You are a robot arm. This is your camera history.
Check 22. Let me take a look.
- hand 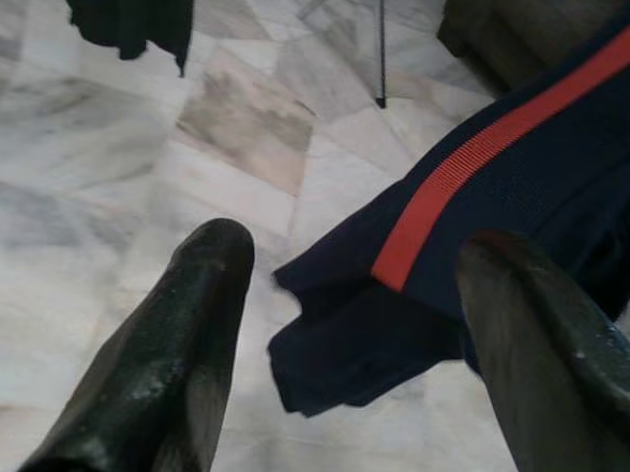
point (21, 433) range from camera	59.6 centimetres.
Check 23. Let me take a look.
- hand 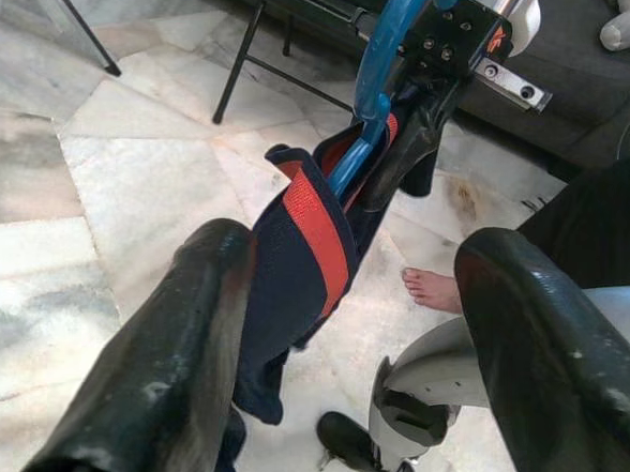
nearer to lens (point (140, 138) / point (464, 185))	Point (140, 138).
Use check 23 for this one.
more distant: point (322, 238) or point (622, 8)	Point (622, 8).
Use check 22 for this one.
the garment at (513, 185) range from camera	13.5 centimetres.
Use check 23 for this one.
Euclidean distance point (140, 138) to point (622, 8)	130.0 centimetres.
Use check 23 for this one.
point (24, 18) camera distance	113.4 centimetres.
